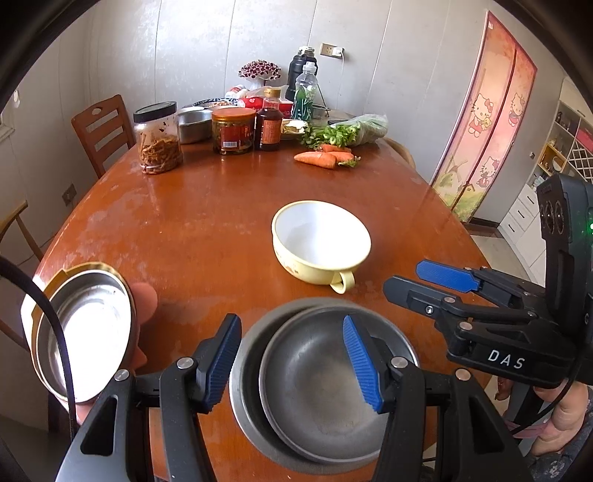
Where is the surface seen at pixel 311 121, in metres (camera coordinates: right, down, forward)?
(0.058, -0.456, 0.659)

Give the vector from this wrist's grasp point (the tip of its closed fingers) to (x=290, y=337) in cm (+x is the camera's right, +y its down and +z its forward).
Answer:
(-0.2, 2.1, 2.3)

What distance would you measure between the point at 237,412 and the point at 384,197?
0.439 metres

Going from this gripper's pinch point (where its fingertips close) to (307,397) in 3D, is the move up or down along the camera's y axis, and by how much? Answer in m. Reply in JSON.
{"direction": "down", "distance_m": 0.065}

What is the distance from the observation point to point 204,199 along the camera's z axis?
33.8 cm

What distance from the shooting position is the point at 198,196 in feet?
1.127

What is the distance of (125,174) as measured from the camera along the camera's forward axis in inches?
14.82

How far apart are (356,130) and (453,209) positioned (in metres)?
1.846

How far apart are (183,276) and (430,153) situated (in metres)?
1.766

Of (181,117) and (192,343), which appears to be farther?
(181,117)

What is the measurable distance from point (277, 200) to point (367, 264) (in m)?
0.175

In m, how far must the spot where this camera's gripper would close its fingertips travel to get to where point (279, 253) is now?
0.116

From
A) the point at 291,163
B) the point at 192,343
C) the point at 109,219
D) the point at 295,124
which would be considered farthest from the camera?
the point at 295,124

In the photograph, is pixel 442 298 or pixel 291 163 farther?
pixel 291 163

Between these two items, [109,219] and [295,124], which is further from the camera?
[295,124]

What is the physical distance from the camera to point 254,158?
0.456 meters

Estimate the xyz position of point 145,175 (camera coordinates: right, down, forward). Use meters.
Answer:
(-0.308, -0.172, 0.376)

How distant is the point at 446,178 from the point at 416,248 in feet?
5.602

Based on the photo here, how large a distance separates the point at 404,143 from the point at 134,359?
1.672 m

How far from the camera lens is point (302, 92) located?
1.832 feet

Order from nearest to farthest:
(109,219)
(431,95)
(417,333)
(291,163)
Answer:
(417,333), (109,219), (291,163), (431,95)

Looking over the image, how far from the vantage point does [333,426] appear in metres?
0.132

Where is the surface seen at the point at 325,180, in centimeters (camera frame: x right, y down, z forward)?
(6.3, -15.4, 42.9)

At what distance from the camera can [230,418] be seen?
15.3 cm

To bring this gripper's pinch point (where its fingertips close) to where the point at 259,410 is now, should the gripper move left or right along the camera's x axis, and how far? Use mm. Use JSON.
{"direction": "left", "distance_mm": 22}

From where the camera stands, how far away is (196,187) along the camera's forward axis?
1.180ft

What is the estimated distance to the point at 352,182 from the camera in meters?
0.443
